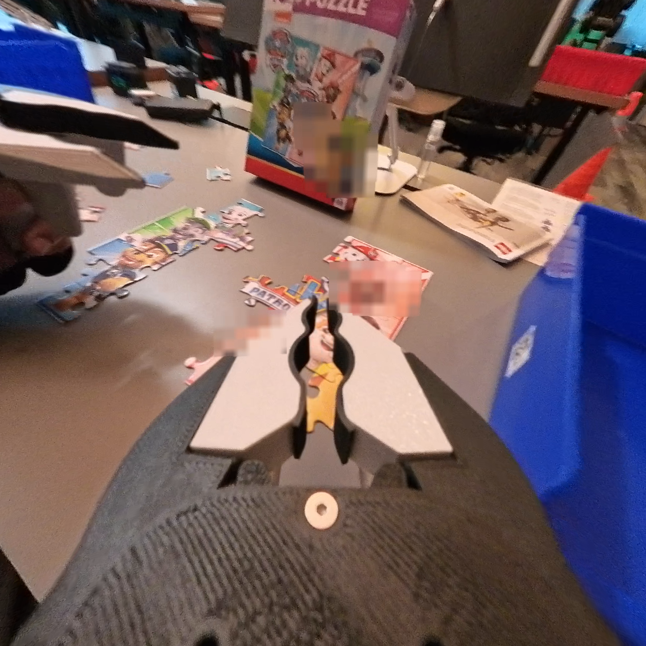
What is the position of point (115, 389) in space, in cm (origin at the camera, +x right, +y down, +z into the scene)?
(-15.2, 4.9, 19.8)

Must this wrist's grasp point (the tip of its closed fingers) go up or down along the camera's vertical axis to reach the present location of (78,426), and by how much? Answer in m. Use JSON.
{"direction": "down", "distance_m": 0.083}

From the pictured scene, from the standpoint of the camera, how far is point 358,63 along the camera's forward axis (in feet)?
1.014

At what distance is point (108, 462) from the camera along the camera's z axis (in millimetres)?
169

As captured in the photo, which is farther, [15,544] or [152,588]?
[15,544]

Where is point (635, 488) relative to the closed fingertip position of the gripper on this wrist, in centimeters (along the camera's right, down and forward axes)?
(21.7, 12.9, 3.6)

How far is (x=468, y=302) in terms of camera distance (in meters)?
0.300

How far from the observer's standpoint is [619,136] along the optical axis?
63.57 inches

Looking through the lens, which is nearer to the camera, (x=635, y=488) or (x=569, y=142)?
(x=635, y=488)

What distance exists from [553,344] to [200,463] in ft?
0.626

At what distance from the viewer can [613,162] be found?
10.700ft

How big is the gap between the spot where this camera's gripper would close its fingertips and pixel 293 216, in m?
0.268

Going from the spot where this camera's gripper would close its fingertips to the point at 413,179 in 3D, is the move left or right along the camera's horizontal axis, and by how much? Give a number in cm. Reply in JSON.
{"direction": "right", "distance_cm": 17.0}

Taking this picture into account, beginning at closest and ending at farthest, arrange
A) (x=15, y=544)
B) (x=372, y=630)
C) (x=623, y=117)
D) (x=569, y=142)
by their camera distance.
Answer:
(x=372, y=630) < (x=15, y=544) < (x=569, y=142) < (x=623, y=117)

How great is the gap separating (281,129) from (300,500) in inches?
17.52

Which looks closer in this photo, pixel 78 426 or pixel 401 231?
pixel 78 426

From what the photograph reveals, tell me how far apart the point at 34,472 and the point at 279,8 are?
50.8 centimetres

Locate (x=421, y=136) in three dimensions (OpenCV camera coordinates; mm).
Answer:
(1142, -2162, 3136)

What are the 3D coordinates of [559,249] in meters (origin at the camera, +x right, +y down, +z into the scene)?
(0.219, -0.068, 0.252)

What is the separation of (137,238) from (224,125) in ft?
1.431

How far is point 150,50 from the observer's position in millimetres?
2486

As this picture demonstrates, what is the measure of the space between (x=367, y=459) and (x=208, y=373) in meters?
0.054

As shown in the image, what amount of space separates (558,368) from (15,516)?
0.975 feet

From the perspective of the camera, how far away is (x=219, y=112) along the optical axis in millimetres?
599

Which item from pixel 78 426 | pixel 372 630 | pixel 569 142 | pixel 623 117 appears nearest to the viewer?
pixel 372 630

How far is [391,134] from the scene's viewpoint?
434mm

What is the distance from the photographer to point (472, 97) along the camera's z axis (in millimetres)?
317
